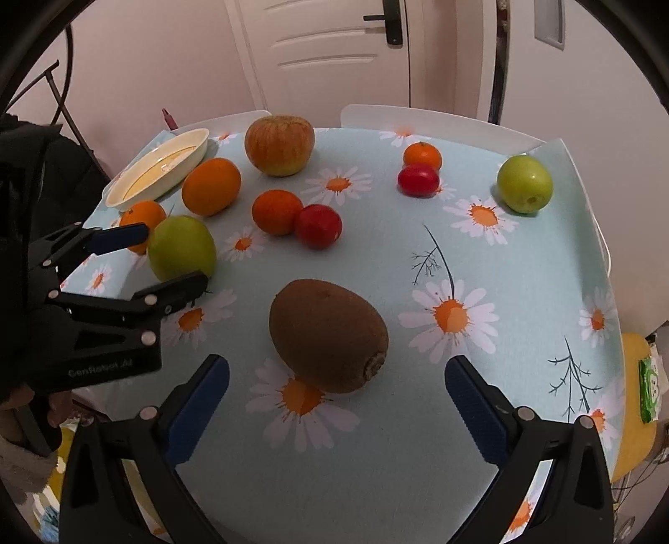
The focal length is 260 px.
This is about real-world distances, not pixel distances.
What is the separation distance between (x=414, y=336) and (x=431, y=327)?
1.1 centimetres

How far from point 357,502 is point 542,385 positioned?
12.0cm

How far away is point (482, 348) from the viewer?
0.412 feet

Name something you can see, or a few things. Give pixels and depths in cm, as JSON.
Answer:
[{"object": "kiwi", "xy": [328, 336], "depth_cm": 10.7}, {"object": "tangerine", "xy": [276, 211], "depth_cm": 17.3}, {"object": "red fruit", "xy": [317, 226], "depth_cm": 16.4}]

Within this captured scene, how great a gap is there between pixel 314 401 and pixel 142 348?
0.09 metres

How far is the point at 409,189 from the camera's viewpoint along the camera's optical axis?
197 mm

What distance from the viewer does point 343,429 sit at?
11.4cm

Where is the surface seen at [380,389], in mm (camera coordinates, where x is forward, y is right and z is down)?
(123, 23, 53)

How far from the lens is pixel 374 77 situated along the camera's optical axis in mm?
826

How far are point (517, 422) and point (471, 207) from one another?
0.18 meters

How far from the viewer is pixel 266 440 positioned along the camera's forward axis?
0.374 ft

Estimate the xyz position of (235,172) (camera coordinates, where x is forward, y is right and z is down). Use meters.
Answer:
(0.206, -0.091, -0.103)

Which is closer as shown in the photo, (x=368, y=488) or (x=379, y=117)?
(x=368, y=488)

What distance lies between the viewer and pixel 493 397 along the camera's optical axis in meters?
0.07

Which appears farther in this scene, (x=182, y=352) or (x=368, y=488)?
(x=182, y=352)

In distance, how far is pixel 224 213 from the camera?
0.23m

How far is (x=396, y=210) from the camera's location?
0.20 m

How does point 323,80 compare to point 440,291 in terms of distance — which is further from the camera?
point 323,80
